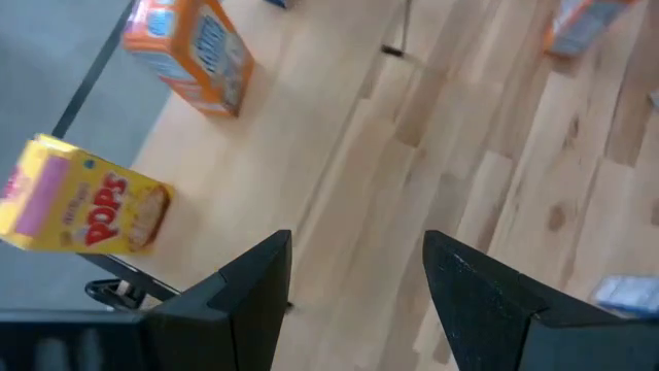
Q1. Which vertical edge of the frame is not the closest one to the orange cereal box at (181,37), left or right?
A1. Right

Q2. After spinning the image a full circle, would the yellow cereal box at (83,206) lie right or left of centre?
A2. Left

